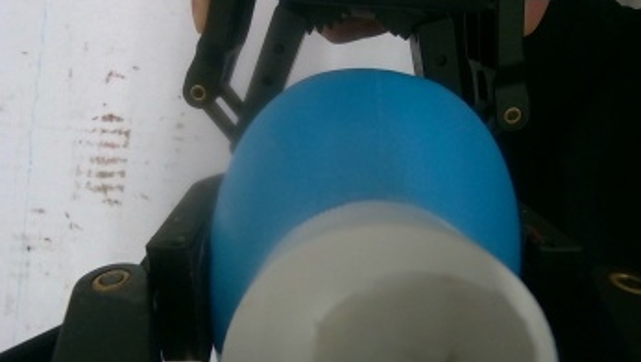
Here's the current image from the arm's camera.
How far away does the spot at pixel 392,244 sit from the point where this was shot?
Answer: 0.050 m.
How far away does the white cap at 390,322 sit from the point where this was shot?
Answer: 0.049 m.
How far away does the spot at pixel 497,109 sit from the point where this was shot?
Answer: 0.126 m.
How far away does the spot at pixel 143,250 sit from the point where this was shot?
Answer: 0.317 m.
How far away does the spot at pixel 26,48 sit from the point where this was shot?
Answer: 0.302 m.
How far away does the spot at pixel 215,132 sit from the point where this was shot?
Answer: 0.314 m.
How far away does the spot at pixel 191,168 sit from the point where this was shot?
Answer: 0.315 m.
Camera distance of the spot at pixel 150,165?
Answer: 0.313 m.
